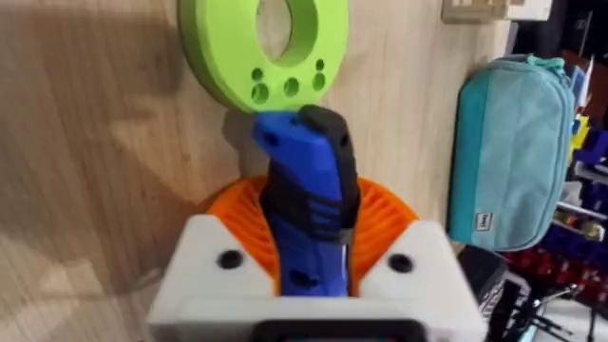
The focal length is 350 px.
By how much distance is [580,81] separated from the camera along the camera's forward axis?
1.145m

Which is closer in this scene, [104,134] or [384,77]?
[104,134]

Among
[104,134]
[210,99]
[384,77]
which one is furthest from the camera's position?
[384,77]

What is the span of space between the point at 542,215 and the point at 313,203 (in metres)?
0.337

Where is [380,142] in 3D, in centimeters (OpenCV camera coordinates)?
(5.8, -1.9, 27.8)

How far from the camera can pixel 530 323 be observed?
5.950 ft

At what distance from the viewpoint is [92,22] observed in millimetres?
123

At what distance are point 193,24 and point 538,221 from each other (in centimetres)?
41.1

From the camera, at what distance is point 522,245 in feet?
1.362

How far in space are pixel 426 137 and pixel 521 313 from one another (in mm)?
1997

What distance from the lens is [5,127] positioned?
0.115m

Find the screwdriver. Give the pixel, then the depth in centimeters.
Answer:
[304,180], 16.4 centimeters

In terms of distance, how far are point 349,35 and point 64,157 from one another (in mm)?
166

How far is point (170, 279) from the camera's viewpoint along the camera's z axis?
0.392 ft

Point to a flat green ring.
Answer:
[266,47]

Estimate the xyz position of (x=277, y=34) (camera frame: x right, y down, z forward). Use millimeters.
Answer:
(-15, -67, 178)

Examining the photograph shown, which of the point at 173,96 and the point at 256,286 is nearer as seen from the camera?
the point at 256,286

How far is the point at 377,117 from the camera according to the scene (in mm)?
266

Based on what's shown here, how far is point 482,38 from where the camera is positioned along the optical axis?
1.178 feet
